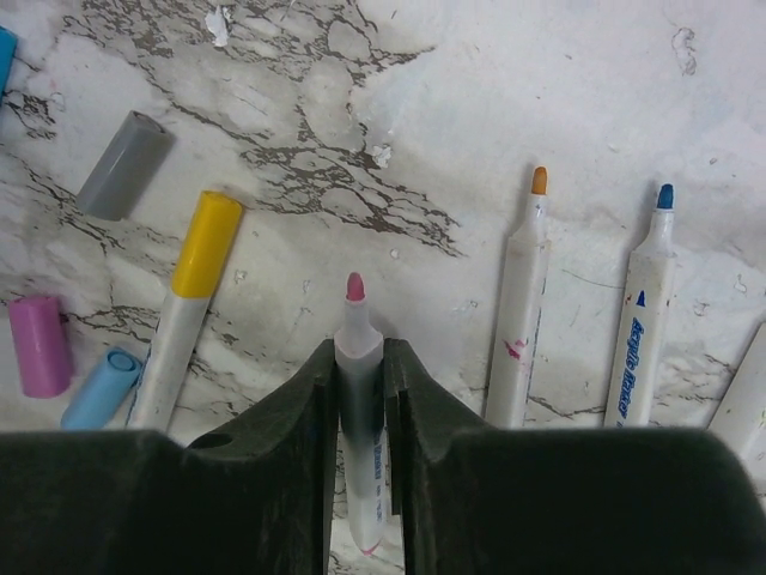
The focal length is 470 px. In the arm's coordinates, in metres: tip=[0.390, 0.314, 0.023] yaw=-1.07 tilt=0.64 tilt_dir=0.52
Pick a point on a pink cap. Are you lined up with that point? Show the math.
Pink cap: at (36, 324)
Spot straight below the gripper: (363, 347)
Offset right in the image ≈ -0.100 m
Offset up in the image ≈ 0.009 m
Image right, in the arm's axes = (cos(yaw), sin(yaw)) = (cos(-1.07), sin(-1.07)) = (0.480, -0.877)
Image up, in the arm's axes = (-sin(yaw), cos(yaw)) = (0.877, 0.480)
Move = offset right × image right + offset up × image up = -0.100 × (0.480, -0.877) + 0.009 × (0.877, 0.480) = (-0.040, 0.092) m
New position = tip + move = (0.390, 0.314) + (-0.040, 0.092) = (0.350, 0.406) m
Distance to move = √((-0.040)² + 0.092²) = 0.100 m
Lined up (within 0.02 m)? 0.100 ≥ 0.02, so no
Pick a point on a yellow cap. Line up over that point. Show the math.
Yellow cap: at (213, 224)
Spot straight below the gripper: (363, 347)
Offset right in the image ≈ -0.042 m
Offset up in the image ≈ 0.039 m
Image right, in the arm's axes = (cos(yaw), sin(yaw)) = (cos(-1.07), sin(-1.07)) = (0.480, -0.877)
Image up, in the arm's axes = (-sin(yaw), cos(yaw)) = (0.877, 0.480)
Move = offset right × image right + offset up × image up = -0.042 × (0.480, -0.877) + 0.039 × (0.877, 0.480) = (0.014, 0.056) m
New position = tip + move = (0.390, 0.314) + (0.014, 0.056) = (0.404, 0.370) m
Distance to move = √(0.014² + 0.056²) = 0.058 m
Lined up to begin with (within 0.02 m)? 0.058 ≥ 0.02, so no
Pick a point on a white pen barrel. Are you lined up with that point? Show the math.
White pen barrel: at (182, 316)
Spot straight below the gripper: (363, 347)
Offset right in the image ≈ -0.053 m
Offset up in the image ≈ 0.012 m
Image right, in the arm's axes = (cos(yaw), sin(yaw)) = (cos(-1.07), sin(-1.07)) = (0.480, -0.877)
Image up, in the arm's axes = (-sin(yaw), cos(yaw)) = (0.877, 0.480)
Move = offset right × image right + offset up × image up = -0.053 × (0.480, -0.877) + 0.012 × (0.877, 0.480) = (-0.015, 0.052) m
New position = tip + move = (0.390, 0.314) + (-0.015, 0.052) = (0.375, 0.366) m
Distance to move = √((-0.015)² + 0.052²) = 0.054 m
Lined up (within 0.02 m)? 0.054 ≥ 0.02, so no
